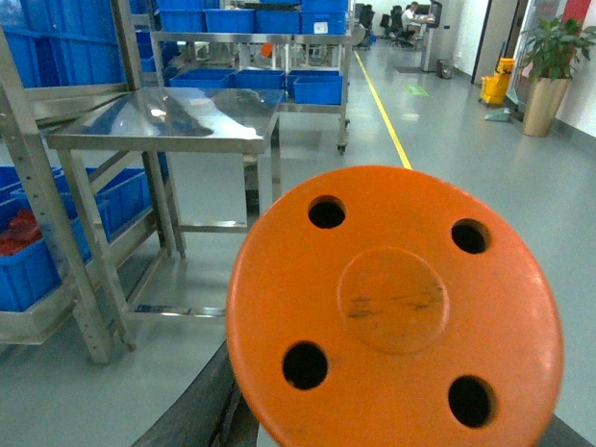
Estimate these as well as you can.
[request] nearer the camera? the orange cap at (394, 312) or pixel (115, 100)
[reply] The orange cap at (394, 312).
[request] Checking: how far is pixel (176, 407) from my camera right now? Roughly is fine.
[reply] About 0.08 m.
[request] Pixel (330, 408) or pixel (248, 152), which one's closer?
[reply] Pixel (330, 408).
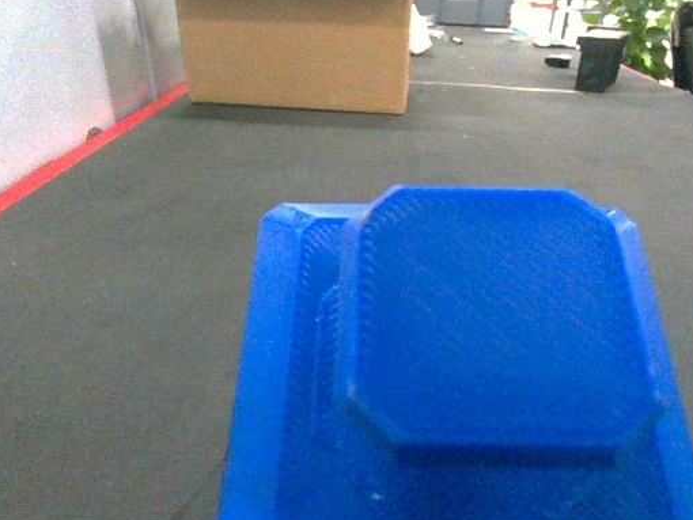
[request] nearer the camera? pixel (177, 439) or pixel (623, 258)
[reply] Pixel (623, 258).
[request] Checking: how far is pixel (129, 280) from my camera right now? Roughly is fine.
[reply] About 0.56 m.
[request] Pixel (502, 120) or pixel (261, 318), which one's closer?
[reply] Pixel (261, 318).
